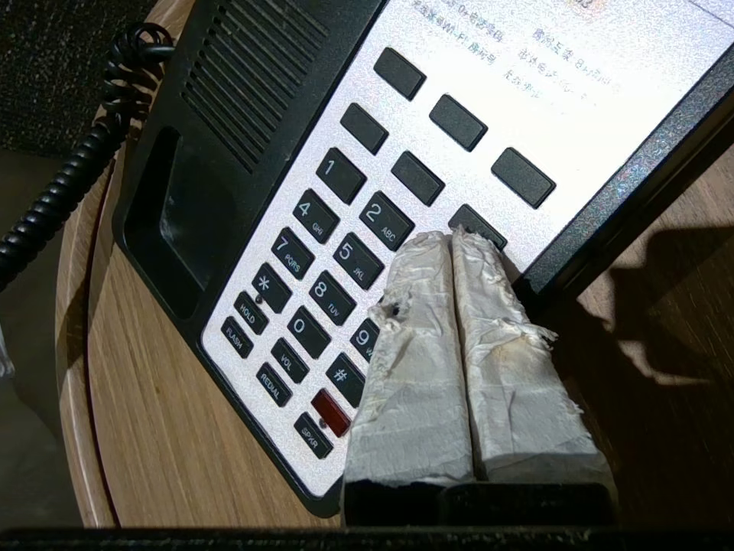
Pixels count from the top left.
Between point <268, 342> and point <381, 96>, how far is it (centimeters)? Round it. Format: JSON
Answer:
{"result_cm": 9}
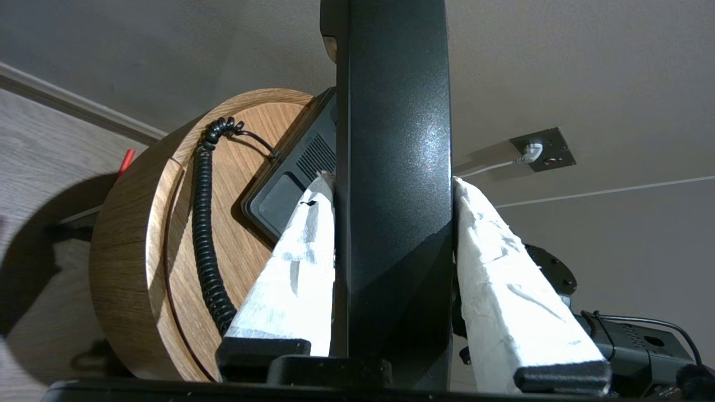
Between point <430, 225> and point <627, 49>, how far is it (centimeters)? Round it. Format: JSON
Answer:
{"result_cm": 57}
